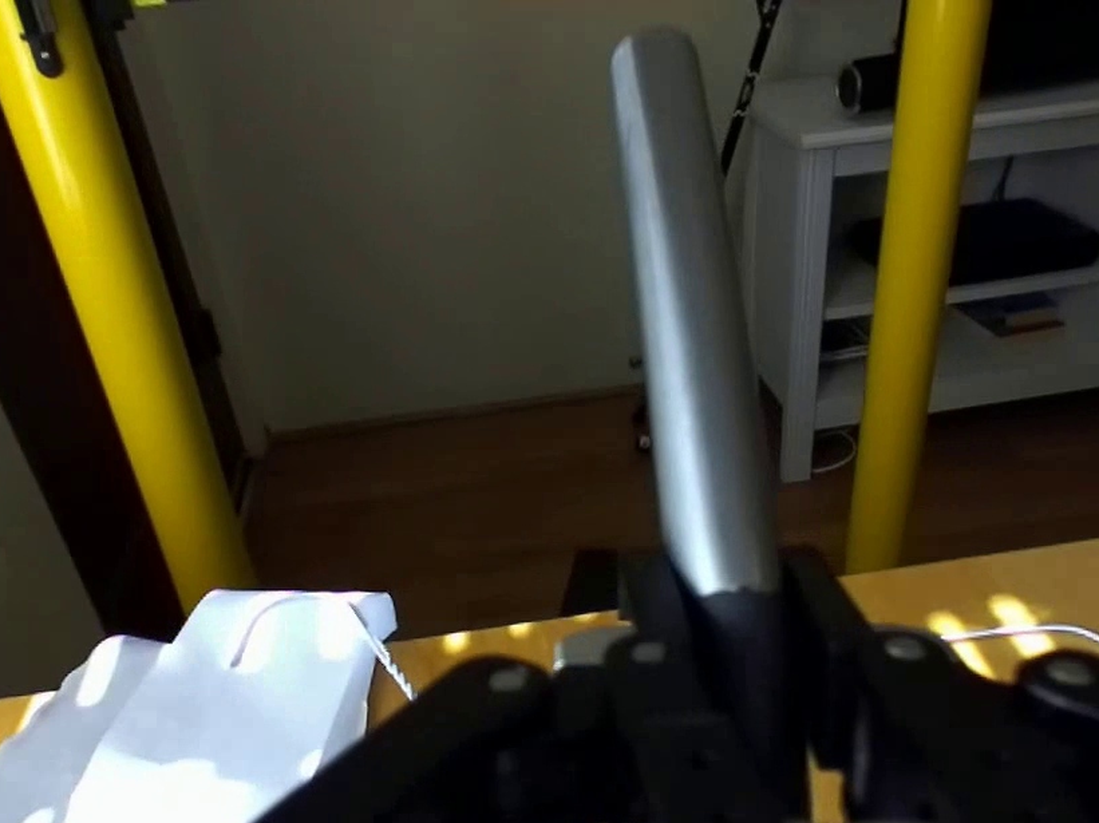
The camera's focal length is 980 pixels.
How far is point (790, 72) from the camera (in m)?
1.70
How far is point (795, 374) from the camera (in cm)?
168.3
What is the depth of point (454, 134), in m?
1.78
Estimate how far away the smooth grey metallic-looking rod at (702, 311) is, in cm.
16.2
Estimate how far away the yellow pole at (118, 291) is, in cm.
64.6
